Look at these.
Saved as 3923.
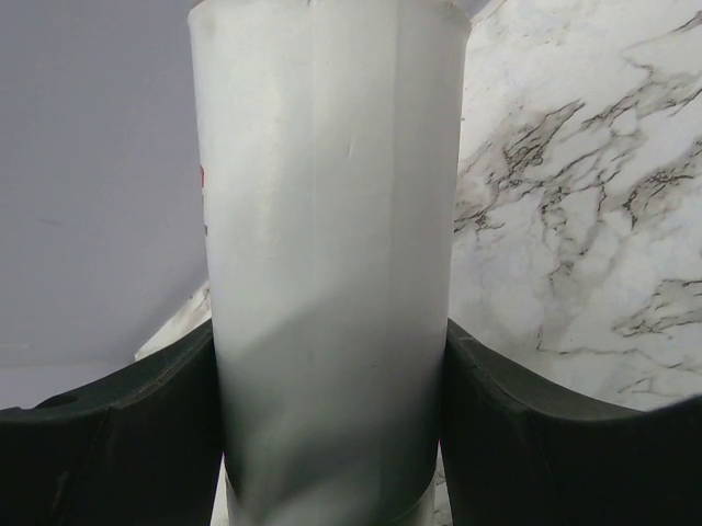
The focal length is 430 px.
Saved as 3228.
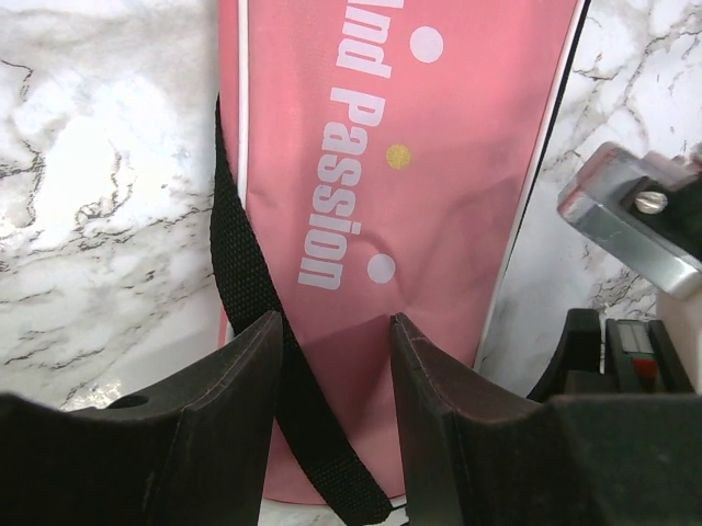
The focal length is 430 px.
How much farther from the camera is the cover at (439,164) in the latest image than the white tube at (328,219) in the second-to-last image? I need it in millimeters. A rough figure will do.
67
